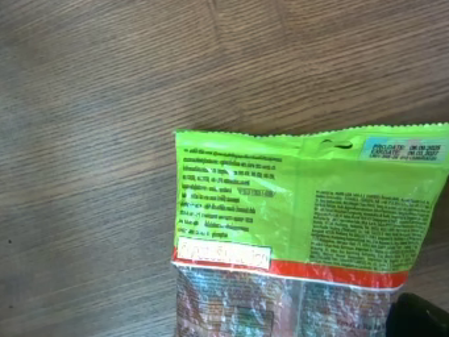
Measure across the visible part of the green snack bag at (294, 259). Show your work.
Real size: about 12.5 cm
Edges: (172, 253), (413, 265)
Apparent size = sqrt((413 - 172)^2 + (265 - 253)^2) = 241 px
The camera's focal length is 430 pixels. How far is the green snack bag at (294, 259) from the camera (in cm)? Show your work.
Distance = focal length * real size / apparent size = 430 * 12.5 / 241 = 22.3 cm
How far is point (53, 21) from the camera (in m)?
0.256
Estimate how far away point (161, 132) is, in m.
0.255
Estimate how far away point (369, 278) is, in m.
0.216
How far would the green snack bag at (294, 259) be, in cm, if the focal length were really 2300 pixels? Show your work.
Distance = focal length * real size / apparent size = 2300 * 12.5 / 241 = 119.3 cm
